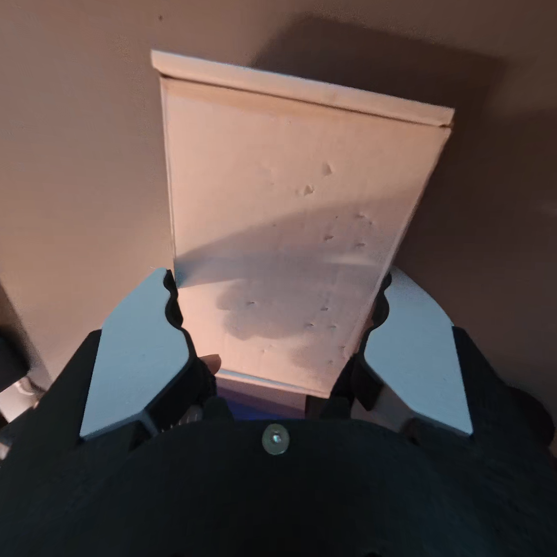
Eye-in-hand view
Input: The surface at (260, 246) is further than the surface at (197, 95) by how much?
Output: about 1.0 inches
Input: I need to know if the surface at (290, 92) is closer than 4 inches to the camera.
Output: yes
Input: How far off is the surface at (502, 145) from whoever took this picture?
Output: about 4.7 inches
Input: How far back from the lens is the surface at (520, 341)?
Output: about 6.3 inches
Input: From this vantage point, how far off is the surface at (191, 168)?
Output: about 3.7 inches
Input: does the surface at (156, 284) sit further than 7 inches away from the lens
Output: no
